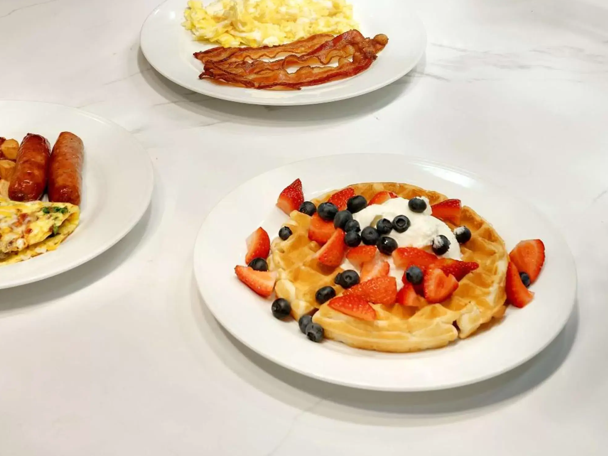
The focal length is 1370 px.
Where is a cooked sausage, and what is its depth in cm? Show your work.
Pixel: (67, 170)
Edge pixels: (64, 201), (69, 132)
Size in the image = √((69 - 64)² + (201 - 132)²) = 69 px
True size ≈ 5.5 cm
Distance from the camera = focal length · true size / size in the image = 1370 · 5.5 / 69 = 109.2 cm
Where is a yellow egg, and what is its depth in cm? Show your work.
Pixel: (266, 17)
Edge pixels: (183, 23), (353, 14)
Size in the image = √((353 - 183)² + (23 - 14)²) = 170 px
True size ≈ 16.6 cm
Distance from the camera = focal length · true size / size in the image = 1370 · 16.6 / 170 = 133.8 cm
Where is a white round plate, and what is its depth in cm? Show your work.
Pixel: (381, 364)
Edge pixels: (194, 256), (572, 300)
Size in the image = √((572 - 194)² + (300 - 256)²) = 381 px
True size ≈ 26.9 cm
Distance from the camera = focal length · true size / size in the image = 1370 · 26.9 / 381 = 96.7 cm
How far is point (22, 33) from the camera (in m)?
1.410
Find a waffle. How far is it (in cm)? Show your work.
Pixel: (395, 317)
Edge pixels: (279, 278), (504, 291)
Size in the image = √((504 - 279)² + (291 - 278)²) = 225 px
True size ≈ 15.5 cm
Distance from the camera = focal length · true size / size in the image = 1370 · 15.5 / 225 = 94.4 cm
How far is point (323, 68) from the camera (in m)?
1.256
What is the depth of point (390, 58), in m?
1.279
